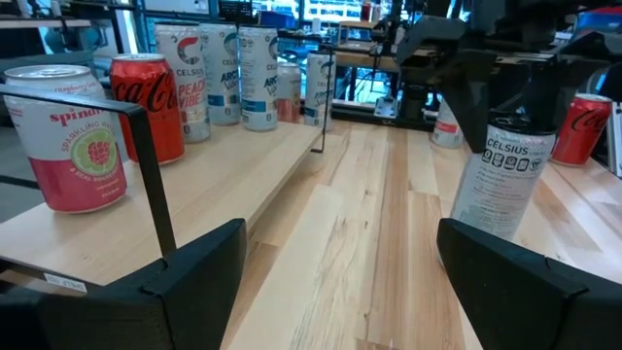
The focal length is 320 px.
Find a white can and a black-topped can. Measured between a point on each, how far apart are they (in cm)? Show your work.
White can: at (258, 37), depth ≈ 42.5 cm
Black-topped can: at (501, 171), depth ≈ 25.2 cm
Offset across the image ≈ 29.3 cm
Depth offset = 42.5 − 25.2 = 17.3 cm
Straight-line distance = √(offset across the image² + depth offset²) = √(29.3² + 17.3²) = 34.0 cm
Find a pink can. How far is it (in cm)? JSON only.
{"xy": [68, 139], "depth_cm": 24.2}
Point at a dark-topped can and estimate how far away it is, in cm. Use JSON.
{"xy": [141, 73], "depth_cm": 33.5}
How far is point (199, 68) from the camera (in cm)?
41.0
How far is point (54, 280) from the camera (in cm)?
22.6
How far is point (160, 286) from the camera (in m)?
0.061
